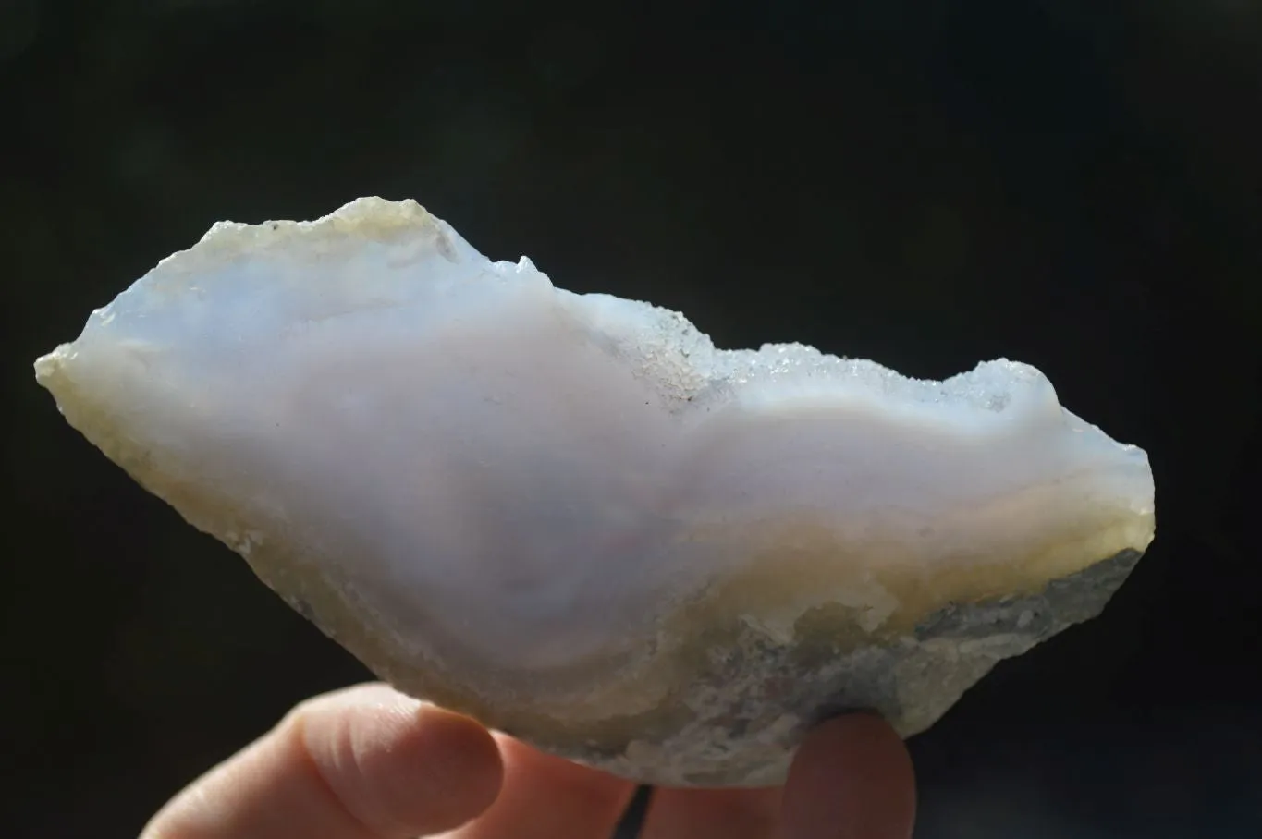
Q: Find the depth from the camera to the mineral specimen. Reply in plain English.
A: Depth: 20 cm.
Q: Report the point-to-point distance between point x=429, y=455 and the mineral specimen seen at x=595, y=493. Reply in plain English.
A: About 2 cm, straight-line.
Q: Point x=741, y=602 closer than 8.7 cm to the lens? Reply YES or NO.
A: NO
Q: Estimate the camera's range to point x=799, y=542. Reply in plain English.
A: About 20 cm.
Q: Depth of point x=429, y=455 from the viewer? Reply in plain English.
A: It's 20 cm away.
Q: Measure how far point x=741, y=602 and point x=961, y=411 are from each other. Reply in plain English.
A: I'd say 3 cm.
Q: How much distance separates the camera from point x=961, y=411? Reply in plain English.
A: It's 20 cm away.
